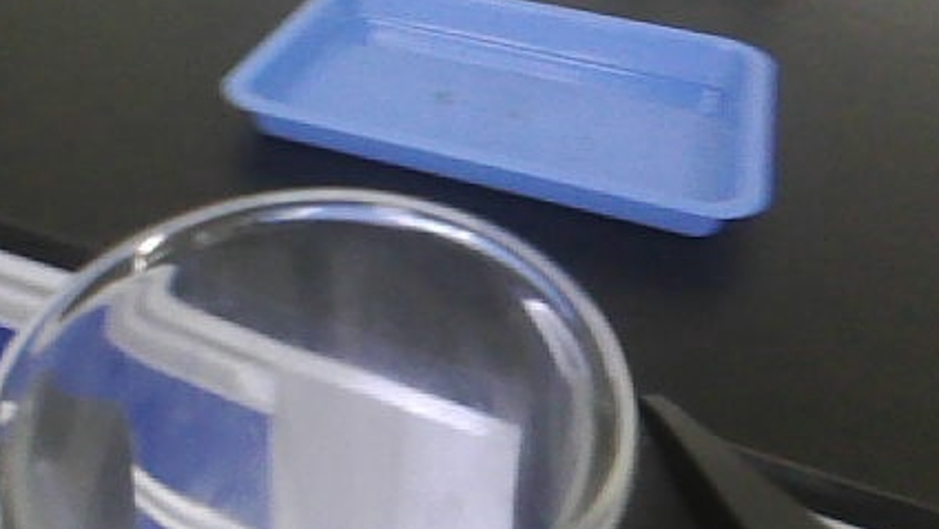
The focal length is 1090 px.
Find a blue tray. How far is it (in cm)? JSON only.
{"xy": [621, 118], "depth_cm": 76.4}
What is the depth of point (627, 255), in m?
0.622
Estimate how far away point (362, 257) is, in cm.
12.5
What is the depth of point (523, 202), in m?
0.662
